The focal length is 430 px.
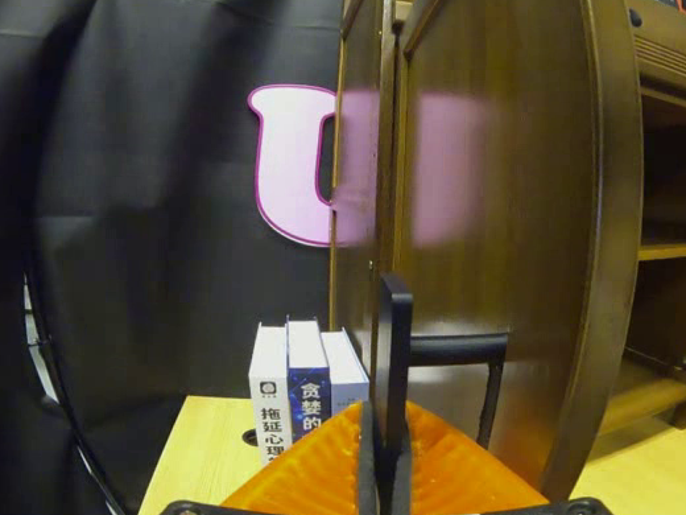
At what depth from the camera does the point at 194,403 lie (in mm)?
691

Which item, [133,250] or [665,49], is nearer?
[665,49]

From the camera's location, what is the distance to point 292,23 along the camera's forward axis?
60.4 centimetres

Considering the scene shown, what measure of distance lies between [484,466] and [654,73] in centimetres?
48.9

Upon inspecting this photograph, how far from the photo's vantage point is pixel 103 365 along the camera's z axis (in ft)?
1.781

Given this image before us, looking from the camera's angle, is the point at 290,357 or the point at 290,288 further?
the point at 290,288

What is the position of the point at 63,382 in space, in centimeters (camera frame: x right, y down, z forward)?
(-40.0, 21.3, 49.5)

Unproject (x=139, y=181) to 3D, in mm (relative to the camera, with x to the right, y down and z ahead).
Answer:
(-279, -110, 529)

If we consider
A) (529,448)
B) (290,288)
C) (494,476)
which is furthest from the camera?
(290,288)

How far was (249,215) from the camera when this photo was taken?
66.8 cm

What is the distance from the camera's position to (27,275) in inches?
16.84

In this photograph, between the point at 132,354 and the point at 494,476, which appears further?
the point at 132,354

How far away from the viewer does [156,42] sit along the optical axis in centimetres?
48.9

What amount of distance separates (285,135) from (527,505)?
0.642m

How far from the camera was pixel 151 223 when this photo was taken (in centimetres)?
56.4

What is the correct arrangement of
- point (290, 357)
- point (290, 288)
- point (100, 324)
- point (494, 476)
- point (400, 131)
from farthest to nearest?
point (290, 288) → point (100, 324) → point (290, 357) → point (400, 131) → point (494, 476)

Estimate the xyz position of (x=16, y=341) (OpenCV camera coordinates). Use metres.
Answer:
(-0.407, 0.131, 0.408)

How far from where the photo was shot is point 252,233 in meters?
0.676

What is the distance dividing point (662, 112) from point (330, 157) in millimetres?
501

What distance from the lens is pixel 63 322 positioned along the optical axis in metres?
0.480

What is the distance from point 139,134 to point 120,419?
495mm

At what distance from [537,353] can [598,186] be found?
0.190ft

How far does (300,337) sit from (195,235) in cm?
28.3
